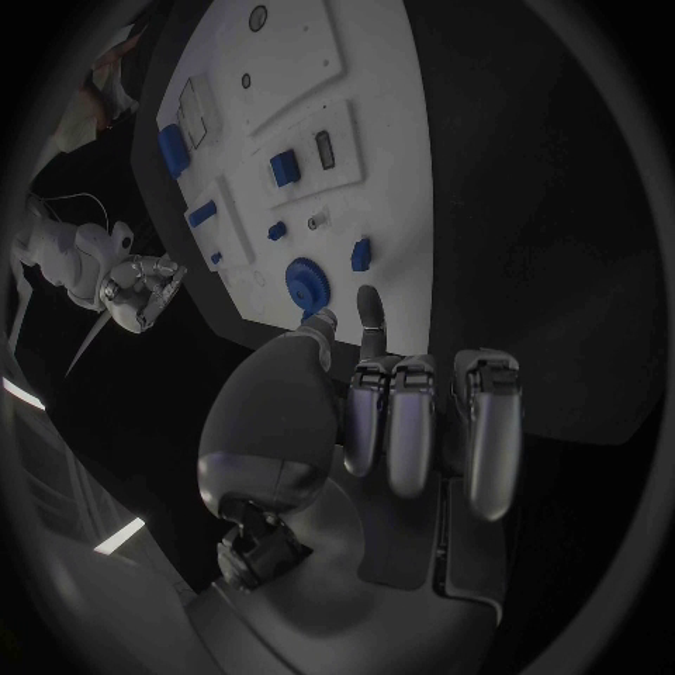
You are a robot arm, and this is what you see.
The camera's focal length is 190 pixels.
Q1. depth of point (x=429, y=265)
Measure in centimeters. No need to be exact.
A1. 15 cm

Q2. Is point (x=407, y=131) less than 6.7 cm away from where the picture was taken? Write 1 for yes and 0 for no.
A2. 0

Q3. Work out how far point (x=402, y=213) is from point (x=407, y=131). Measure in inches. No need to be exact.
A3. 2 in

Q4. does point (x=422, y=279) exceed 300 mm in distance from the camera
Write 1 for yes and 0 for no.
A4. 0

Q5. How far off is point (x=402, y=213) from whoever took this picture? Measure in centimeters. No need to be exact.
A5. 13 cm

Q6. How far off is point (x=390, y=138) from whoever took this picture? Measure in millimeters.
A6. 103 mm

